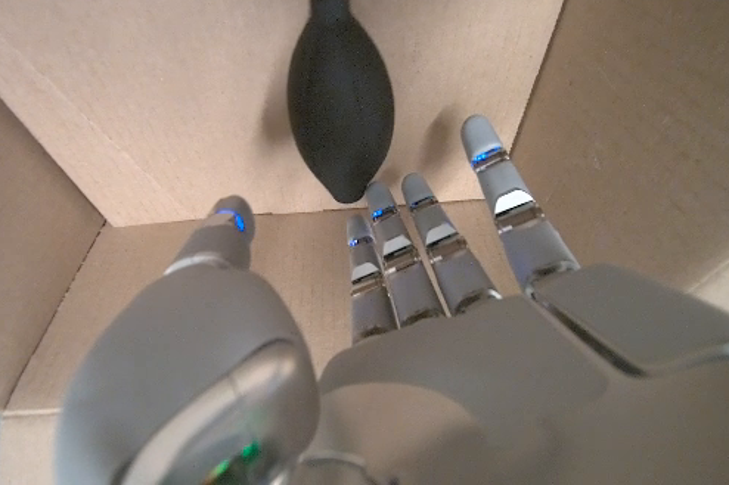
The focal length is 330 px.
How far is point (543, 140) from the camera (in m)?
0.190
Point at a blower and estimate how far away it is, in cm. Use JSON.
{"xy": [338, 77], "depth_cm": 14.6}
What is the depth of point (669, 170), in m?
0.120
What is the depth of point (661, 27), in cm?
11.8
